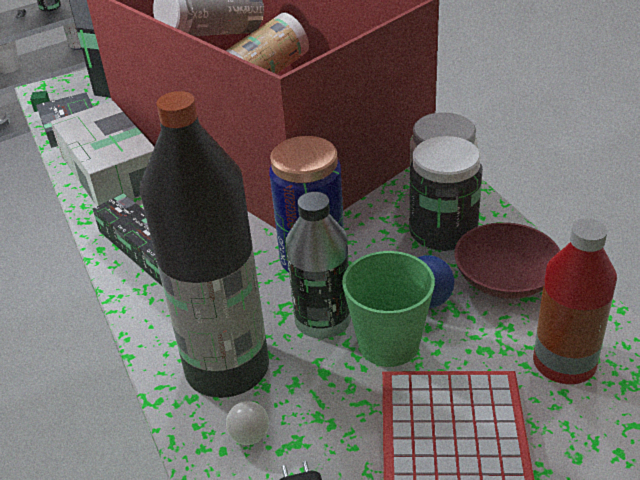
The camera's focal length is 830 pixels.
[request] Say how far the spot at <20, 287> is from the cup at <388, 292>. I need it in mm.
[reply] Around 1374 mm
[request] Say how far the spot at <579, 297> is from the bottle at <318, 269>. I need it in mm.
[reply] Around 246 mm
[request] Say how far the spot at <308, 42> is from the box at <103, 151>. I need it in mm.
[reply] Around 324 mm
